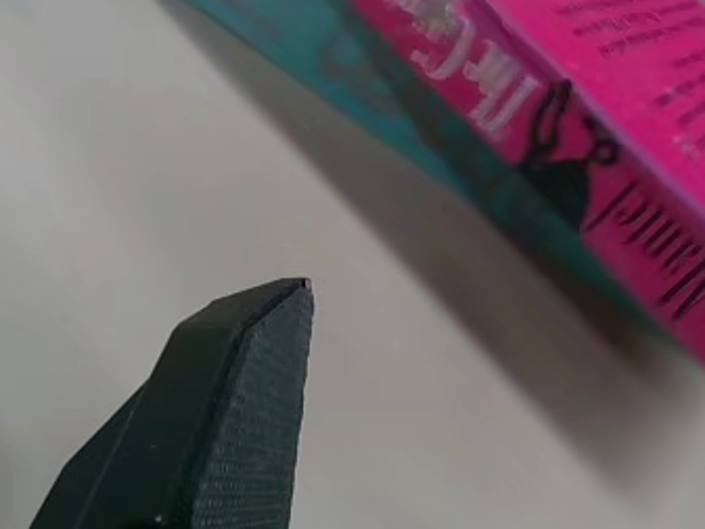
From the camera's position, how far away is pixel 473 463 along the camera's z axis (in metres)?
0.17

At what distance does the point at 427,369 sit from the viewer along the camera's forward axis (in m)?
0.18

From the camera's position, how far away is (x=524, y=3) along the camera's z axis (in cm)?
19.8

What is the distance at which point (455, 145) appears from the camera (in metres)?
0.23

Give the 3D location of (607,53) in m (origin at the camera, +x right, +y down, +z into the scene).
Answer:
(0.065, -0.054, 0.205)

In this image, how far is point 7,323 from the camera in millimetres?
136

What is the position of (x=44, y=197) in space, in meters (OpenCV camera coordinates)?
(-0.055, -0.012, 0.156)

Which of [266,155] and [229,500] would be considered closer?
[229,500]

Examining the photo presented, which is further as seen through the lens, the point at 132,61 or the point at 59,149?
the point at 132,61

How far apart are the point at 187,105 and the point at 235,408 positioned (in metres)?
0.13

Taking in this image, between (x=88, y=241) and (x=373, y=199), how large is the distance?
3.06 inches

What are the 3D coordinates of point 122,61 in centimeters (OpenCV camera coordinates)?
(-5.2, -4.6, 19.4)

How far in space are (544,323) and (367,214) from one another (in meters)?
0.06

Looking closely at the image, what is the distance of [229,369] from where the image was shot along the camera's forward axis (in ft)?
0.25

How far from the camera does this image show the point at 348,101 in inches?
9.16

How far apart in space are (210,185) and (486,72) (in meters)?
0.07

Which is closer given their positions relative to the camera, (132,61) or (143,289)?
(143,289)

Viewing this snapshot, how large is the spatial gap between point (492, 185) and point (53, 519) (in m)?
0.18

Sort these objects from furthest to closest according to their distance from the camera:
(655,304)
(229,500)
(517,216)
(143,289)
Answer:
1. (517,216)
2. (655,304)
3. (143,289)
4. (229,500)

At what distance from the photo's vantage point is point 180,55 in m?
0.21

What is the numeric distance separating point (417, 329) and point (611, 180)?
56mm

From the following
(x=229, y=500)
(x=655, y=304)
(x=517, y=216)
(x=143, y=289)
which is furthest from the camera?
(x=517, y=216)

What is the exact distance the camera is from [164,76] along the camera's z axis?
199 millimetres
